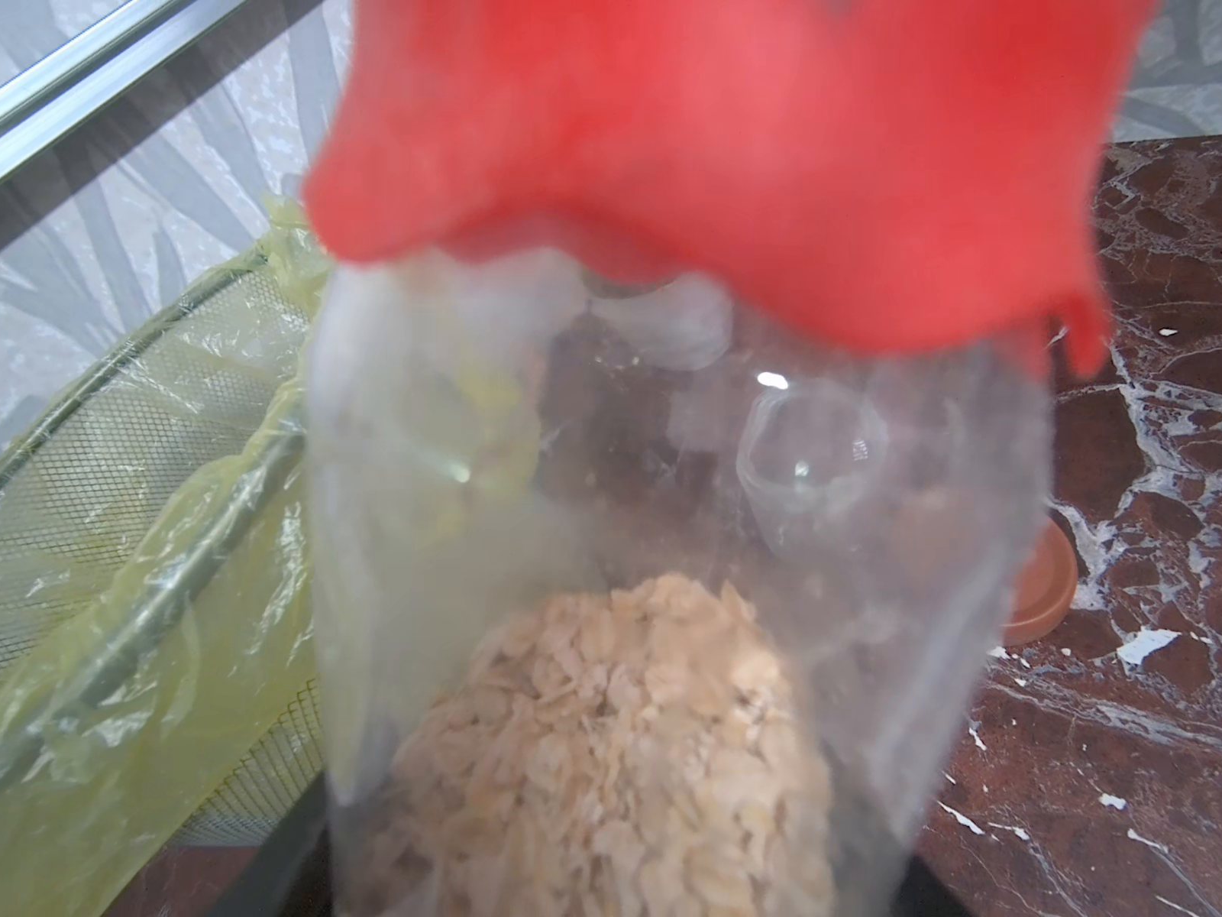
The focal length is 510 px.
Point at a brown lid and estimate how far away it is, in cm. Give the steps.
Position in the image: (1047, 578)
Endpoints: (1030, 641), (1062, 531)
Apparent span = sqrt((1062 - 1030)^2 + (641 - 531)^2) = 115 px
Physical span: about 6.0 cm
Depth = focal length * physical span / apparent span = 510 * 6.0 / 115 = 26.6 cm
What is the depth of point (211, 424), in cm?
32.4
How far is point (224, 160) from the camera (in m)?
0.412
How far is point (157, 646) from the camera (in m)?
0.121
